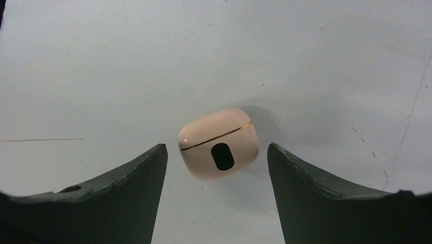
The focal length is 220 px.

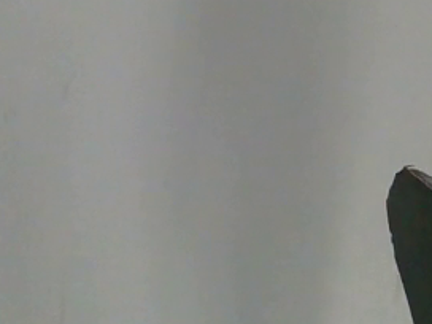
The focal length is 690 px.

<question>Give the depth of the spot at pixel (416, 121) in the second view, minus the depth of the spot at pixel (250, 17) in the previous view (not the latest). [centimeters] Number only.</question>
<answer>28.0</answer>
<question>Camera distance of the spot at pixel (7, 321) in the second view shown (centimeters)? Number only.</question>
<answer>43.0</answer>
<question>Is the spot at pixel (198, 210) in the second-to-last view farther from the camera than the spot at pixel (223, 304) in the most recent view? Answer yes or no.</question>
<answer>no</answer>
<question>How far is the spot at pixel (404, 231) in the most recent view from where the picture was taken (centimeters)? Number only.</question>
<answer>14.1</answer>
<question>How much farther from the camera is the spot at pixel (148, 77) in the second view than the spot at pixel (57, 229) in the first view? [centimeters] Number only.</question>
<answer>39.1</answer>
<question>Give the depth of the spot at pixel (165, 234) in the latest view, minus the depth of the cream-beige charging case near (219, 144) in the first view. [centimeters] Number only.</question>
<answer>29.1</answer>
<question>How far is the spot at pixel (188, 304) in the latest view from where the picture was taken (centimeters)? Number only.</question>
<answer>42.7</answer>
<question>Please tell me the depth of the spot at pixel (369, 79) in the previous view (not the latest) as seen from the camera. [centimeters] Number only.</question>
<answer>16.2</answer>
